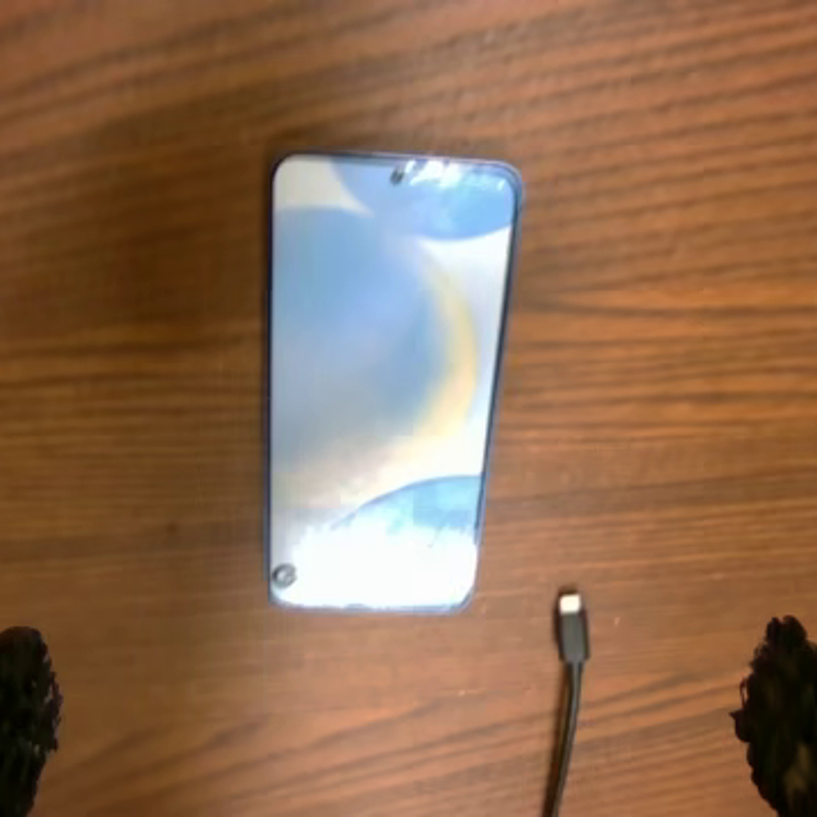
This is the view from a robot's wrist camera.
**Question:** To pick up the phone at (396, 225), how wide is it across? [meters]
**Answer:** 0.072

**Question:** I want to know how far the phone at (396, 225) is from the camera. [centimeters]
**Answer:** 22.0

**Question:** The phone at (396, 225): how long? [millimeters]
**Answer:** 157

